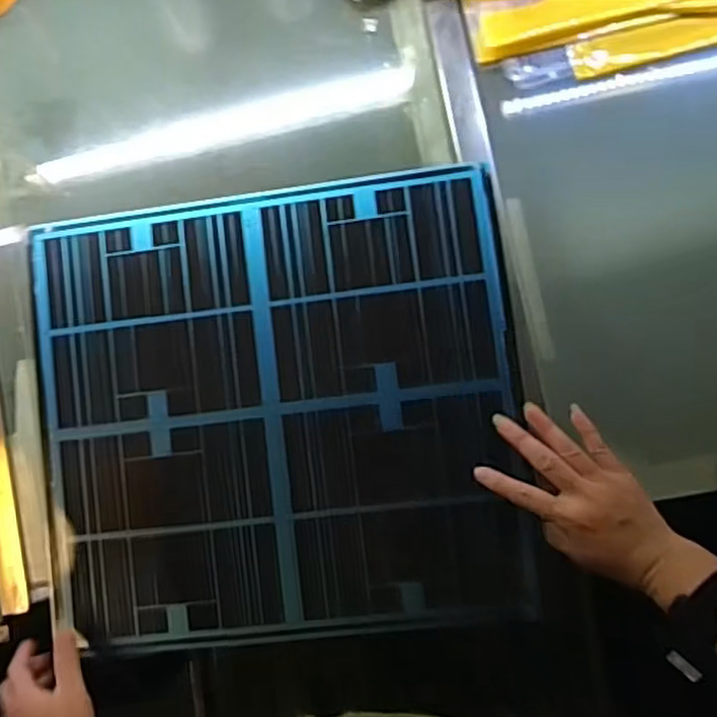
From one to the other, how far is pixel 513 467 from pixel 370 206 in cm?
27.4

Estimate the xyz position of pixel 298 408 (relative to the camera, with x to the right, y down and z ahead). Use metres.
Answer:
(-0.057, 0.047, 0.635)

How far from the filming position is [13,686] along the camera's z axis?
55.2cm

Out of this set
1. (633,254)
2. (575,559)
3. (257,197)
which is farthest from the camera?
(633,254)

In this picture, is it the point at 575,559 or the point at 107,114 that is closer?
the point at 575,559

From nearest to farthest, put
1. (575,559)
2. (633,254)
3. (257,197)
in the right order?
1. (575,559)
2. (257,197)
3. (633,254)

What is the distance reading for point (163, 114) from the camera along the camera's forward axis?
69.2cm

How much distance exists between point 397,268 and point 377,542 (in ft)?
0.833

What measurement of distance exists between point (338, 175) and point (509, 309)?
20.6 centimetres

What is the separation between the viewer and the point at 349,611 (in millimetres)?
613

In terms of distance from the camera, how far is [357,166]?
674 mm

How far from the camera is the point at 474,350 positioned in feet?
2.115

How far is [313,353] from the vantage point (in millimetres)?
644

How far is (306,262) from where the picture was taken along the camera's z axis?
0.654 metres

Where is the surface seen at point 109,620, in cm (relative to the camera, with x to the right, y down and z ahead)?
(-23.0, 24.2, 60.2)

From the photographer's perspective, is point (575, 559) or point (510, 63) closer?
point (575, 559)

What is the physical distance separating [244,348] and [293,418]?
0.265 feet

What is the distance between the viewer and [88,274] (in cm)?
64.7

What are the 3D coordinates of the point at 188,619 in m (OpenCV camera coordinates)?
(-0.156, 0.240, 0.606)

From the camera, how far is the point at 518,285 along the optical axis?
0.654 metres

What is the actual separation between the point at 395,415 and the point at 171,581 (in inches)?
10.16

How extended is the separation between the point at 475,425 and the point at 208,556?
0.891 feet
